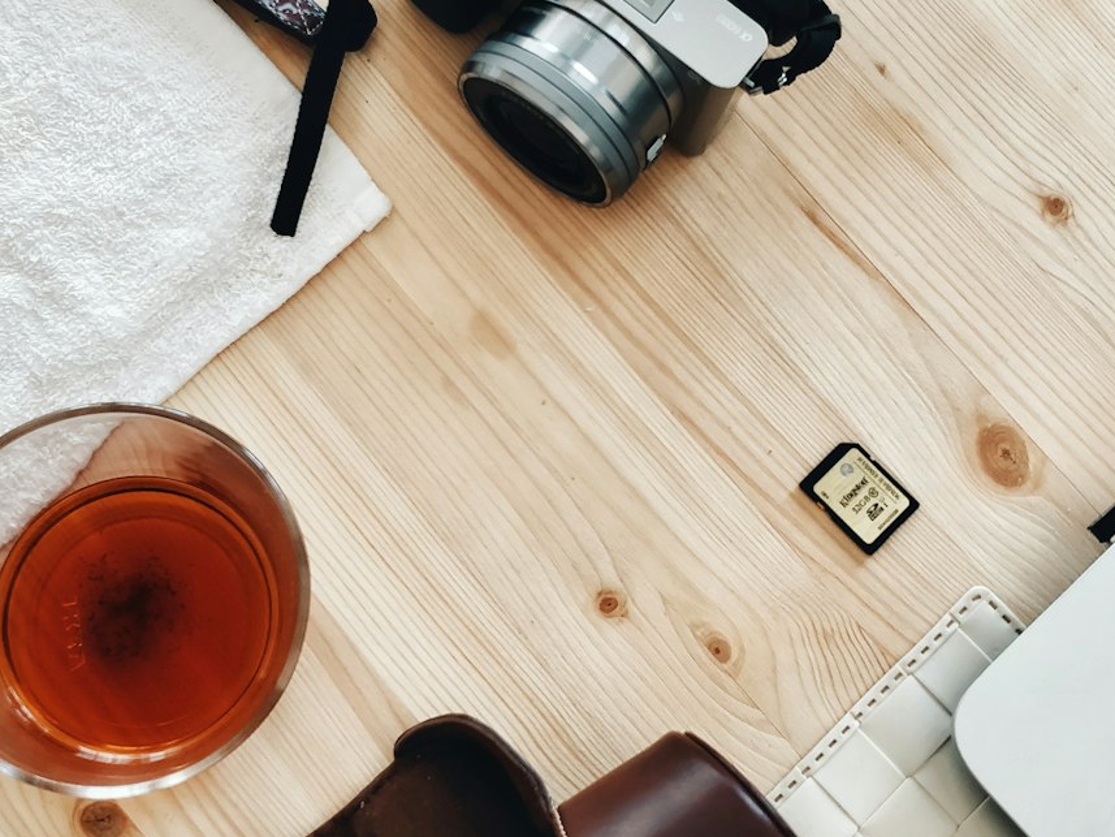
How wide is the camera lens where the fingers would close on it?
Around 57 millimeters across.

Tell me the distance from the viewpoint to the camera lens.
The depth is 582 millimeters.

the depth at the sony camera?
589 millimeters from the camera.

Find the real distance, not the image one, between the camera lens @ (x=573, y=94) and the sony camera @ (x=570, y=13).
They're about 25 millimeters apart.

